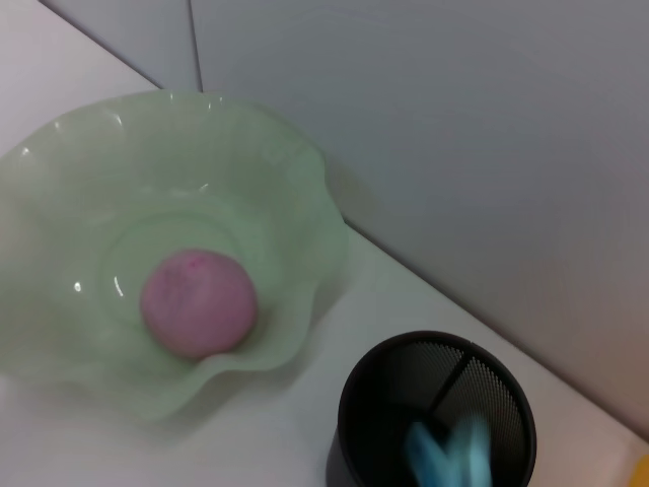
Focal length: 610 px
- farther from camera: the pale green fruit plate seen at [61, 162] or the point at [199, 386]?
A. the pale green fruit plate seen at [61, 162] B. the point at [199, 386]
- A
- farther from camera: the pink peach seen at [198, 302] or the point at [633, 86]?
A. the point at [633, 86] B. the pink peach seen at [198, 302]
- B
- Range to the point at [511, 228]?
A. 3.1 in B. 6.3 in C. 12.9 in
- C
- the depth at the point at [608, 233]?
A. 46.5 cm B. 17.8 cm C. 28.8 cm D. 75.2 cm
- C
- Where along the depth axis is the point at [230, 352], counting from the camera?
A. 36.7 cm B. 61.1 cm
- A
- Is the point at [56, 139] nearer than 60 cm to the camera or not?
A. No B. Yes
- B
